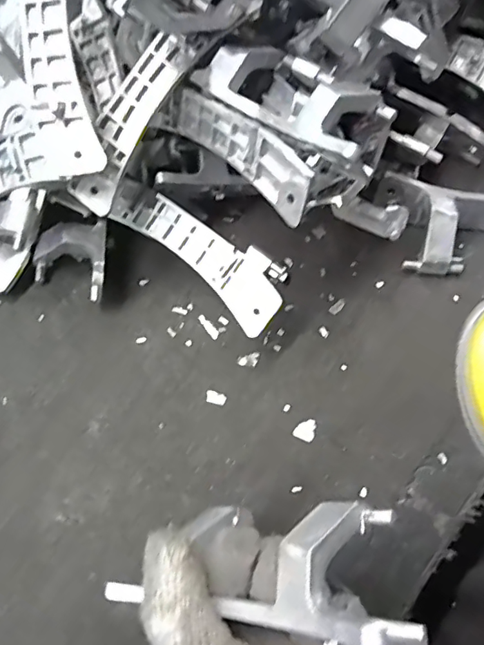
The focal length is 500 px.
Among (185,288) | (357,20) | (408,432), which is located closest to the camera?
(357,20)

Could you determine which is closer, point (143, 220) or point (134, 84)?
point (134, 84)

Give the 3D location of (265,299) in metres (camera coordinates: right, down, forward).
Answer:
(0.014, -0.013, 0.303)

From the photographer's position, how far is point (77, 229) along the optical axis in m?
0.33

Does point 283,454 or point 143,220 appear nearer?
point 283,454

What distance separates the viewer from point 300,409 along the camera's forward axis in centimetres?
31.0

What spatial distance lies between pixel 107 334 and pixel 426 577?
246mm

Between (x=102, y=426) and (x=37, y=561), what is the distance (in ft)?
0.28

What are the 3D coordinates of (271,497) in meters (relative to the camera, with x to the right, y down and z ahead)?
(0.018, 0.105, 0.287)

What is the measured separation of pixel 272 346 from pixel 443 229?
0.447 ft

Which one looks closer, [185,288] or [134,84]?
[134,84]

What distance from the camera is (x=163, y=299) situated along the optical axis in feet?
1.13

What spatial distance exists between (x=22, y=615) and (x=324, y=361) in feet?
0.76

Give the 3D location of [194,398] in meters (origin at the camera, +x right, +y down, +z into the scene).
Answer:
(-0.030, 0.049, 0.314)

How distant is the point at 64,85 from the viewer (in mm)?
268

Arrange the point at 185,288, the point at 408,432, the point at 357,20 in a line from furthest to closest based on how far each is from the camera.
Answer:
the point at 185,288 → the point at 408,432 → the point at 357,20

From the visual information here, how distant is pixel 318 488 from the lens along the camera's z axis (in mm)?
290

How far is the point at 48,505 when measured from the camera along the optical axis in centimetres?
28.6

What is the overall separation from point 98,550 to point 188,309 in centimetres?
16.2

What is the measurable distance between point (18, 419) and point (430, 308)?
28.3cm

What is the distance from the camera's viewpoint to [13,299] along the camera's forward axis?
345 millimetres

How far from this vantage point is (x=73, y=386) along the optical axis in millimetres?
318

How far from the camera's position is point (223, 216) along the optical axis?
1.228 feet
